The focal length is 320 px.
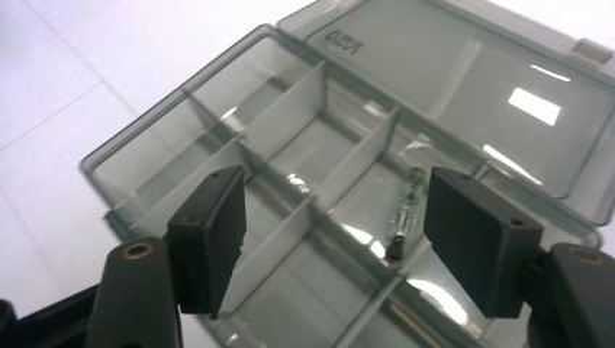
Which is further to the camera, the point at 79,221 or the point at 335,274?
the point at 79,221

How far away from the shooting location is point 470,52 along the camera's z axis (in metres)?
0.218

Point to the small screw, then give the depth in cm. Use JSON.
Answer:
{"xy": [396, 247], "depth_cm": 16.1}

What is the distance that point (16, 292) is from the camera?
16.9 cm

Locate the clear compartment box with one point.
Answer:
[218, 137]

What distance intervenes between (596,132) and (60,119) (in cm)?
34.7

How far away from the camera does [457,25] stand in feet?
0.753

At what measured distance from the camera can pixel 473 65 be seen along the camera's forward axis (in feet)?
0.699

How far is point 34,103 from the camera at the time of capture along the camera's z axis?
22.8 centimetres

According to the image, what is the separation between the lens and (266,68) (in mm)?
214

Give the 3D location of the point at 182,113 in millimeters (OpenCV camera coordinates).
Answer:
(-72, -34, 181)

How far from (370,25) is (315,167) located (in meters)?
0.123

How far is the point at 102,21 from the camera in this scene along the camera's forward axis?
0.865 feet

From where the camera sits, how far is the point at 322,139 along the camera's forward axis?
196mm

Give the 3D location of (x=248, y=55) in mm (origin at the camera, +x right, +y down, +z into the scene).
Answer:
(-35, -71, 190)

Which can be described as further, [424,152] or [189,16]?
[189,16]

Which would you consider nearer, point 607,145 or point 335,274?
point 335,274

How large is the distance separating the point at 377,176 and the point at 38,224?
0.203 metres

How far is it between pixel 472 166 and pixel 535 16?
6.78 inches
